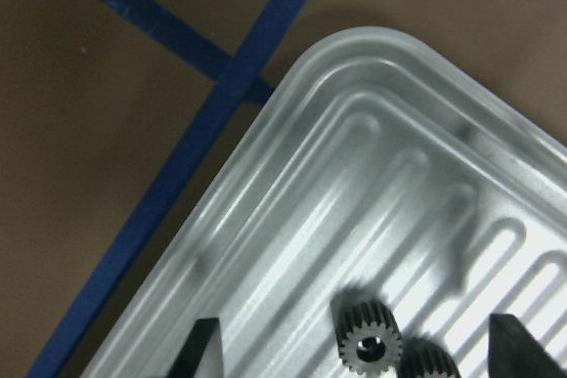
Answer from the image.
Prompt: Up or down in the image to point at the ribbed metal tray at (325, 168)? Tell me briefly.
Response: The answer is up.

